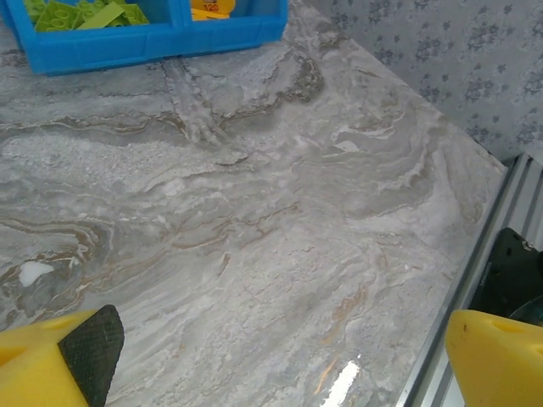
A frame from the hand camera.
### Robot, how far are your fingertips from the blue tray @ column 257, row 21?
Approx. 42.6 cm.

